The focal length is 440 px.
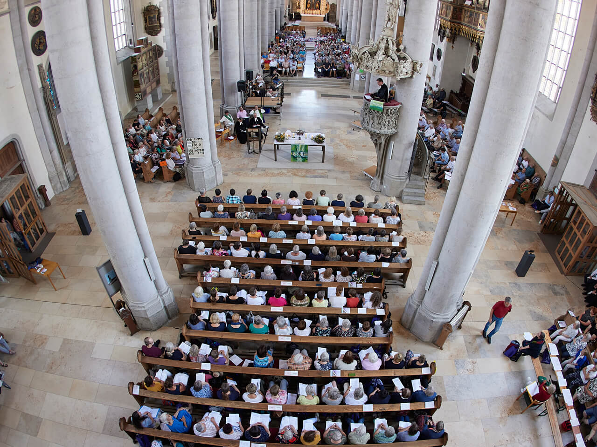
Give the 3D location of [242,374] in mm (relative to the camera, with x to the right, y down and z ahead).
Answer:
(-1030, 2789, 8100)

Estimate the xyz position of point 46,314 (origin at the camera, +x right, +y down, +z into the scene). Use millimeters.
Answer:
(-5584, 2016, 9884)

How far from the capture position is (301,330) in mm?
8384

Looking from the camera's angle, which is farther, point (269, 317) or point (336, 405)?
point (269, 317)

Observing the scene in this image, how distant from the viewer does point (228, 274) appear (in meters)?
9.78

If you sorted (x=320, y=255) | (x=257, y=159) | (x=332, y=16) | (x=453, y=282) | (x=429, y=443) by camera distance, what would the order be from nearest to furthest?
(x=429, y=443), (x=453, y=282), (x=320, y=255), (x=257, y=159), (x=332, y=16)

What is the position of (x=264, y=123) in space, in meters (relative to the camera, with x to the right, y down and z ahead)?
(-1.44, -4.31, 18.90)

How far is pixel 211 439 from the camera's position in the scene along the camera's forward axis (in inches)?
270

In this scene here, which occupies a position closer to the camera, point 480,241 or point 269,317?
point 480,241

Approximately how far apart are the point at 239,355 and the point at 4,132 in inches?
342

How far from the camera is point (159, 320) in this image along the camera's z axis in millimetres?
9487

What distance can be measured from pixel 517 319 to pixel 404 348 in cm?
294

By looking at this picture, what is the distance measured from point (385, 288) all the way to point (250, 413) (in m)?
4.53

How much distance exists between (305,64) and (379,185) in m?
19.5

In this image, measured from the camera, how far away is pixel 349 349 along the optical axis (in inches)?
332

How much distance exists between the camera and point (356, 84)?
25.0 m

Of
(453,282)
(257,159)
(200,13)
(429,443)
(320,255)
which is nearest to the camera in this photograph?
(429,443)

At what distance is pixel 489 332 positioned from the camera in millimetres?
9186

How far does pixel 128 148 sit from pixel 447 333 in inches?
502

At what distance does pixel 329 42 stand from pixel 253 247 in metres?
28.3

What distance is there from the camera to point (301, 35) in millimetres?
40036

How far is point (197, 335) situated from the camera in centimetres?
848

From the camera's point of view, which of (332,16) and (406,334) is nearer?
(406,334)
